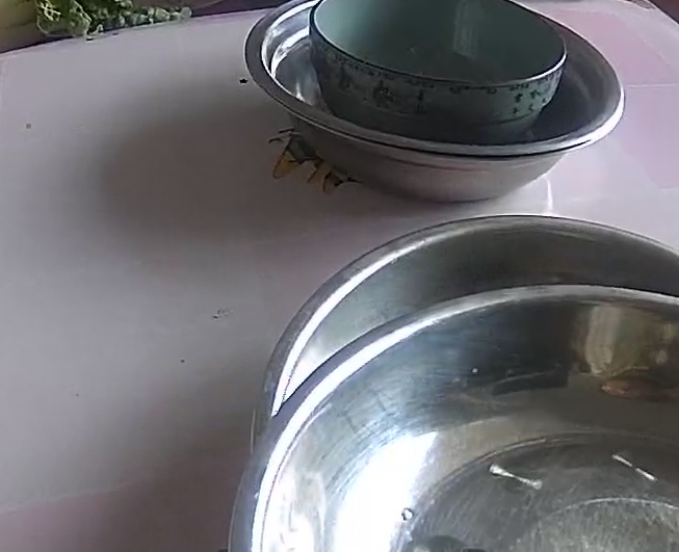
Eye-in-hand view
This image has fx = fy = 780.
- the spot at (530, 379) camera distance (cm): 20
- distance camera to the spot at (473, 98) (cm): 30
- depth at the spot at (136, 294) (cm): 28
